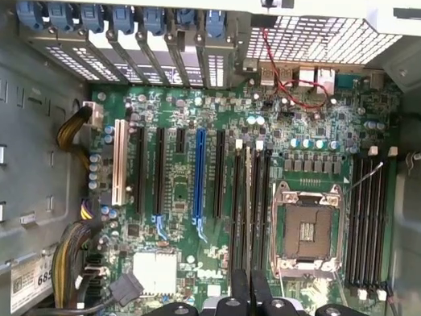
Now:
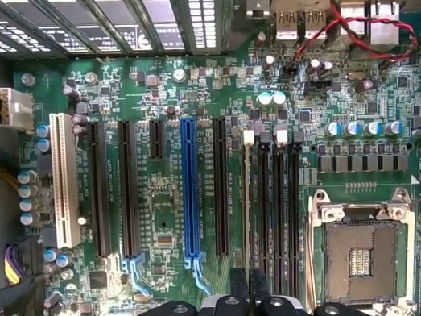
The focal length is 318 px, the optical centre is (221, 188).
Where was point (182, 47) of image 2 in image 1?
[201, 83]
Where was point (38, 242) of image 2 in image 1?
[98, 200]
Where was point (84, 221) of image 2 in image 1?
[129, 189]
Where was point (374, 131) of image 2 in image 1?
[320, 146]
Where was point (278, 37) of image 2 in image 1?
[262, 83]
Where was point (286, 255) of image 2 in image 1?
[258, 222]
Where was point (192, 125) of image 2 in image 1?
[204, 133]
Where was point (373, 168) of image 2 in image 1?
[318, 170]
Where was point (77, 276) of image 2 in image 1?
[120, 227]
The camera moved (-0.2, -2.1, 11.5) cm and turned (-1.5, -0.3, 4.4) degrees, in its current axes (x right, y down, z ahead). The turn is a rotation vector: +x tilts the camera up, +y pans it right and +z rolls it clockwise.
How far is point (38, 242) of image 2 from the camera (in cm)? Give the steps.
Same point in image 1: (98, 200)
Lens distortion: small
Without the rotation = (98, 200) rotated by (1.5, 0.3, -4.4) degrees = (101, 201)
Parallax in x = 101 − 38 = 63 px
Pixels from centre = 101 − 221 = -120 px
Depth = (focal length × move right − pixels from centre × move ahead) ÷ parallax = (318 × (-0.2) − (-120) × 11.5) ÷ 63 = (-63.6 − (-1380)) ÷ 63 = 1316.4 ÷ 63 = 20.9 cm
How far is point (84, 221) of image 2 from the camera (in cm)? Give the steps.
Same point in image 1: (129, 189)
Lens distortion: small
Without the rotation = (129, 189) rotated by (1.5, 0.3, -4.4) degrees = (131, 188)
Parallax in x = 131 − 84 = 47 px
Pixels from centre = 131 − 221 = -90 px
Depth = (focal length × move right − pixels from centre × move ahead) ÷ parallax = (318 × (-0.2) − (-90) × 11.5) ÷ 47 = (-63.6 − (-1035)) ÷ 47 = 971.4 ÷ 47 = 20.7 cm
